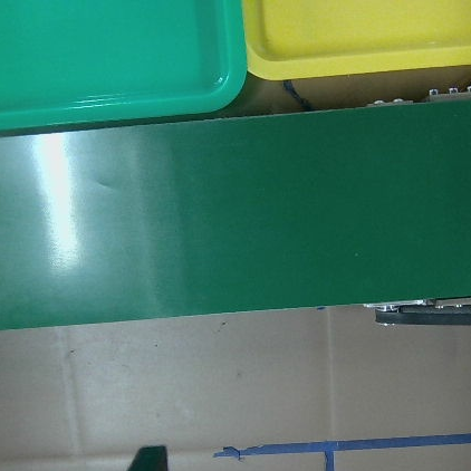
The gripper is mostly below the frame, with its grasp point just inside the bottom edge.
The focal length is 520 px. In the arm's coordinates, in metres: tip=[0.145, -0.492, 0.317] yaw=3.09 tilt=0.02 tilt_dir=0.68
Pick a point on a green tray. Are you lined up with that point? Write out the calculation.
Green tray: at (12, 64)
Spot straight below the gripper: (306, 307)
Offset right in the image ≈ -0.251 m
Offset up in the image ≈ 0.205 m
Image right, in the arm's axes = (cos(yaw), sin(yaw)) = (cos(3.09), sin(3.09)) = (-0.999, 0.052)
Image up, in the arm's axes = (-sin(yaw), cos(yaw)) = (-0.052, -0.999)
Move = offset right × image right + offset up × image up = -0.251 × (-0.999, 0.052) + 0.205 × (-0.052, -0.999) = (0.240, -0.218) m
New position = tip + move = (0.145, -0.492) + (0.240, -0.218) = (0.385, -0.710) m
Length of the move = √(0.240² + (-0.218)²) = 0.324 m
Lined up (within 0.02 m)? 0.324 ≥ 0.02, so no
